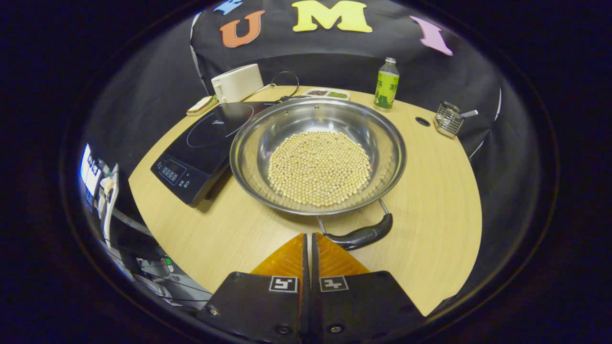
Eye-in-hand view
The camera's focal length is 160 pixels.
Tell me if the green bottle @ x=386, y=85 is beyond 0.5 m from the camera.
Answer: no
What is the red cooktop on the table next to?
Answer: The cooktop is black, not red; it's next to the metal pan.
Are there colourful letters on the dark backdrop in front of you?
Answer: Yes, there are.
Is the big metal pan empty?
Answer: No, it holds many small beige balls.
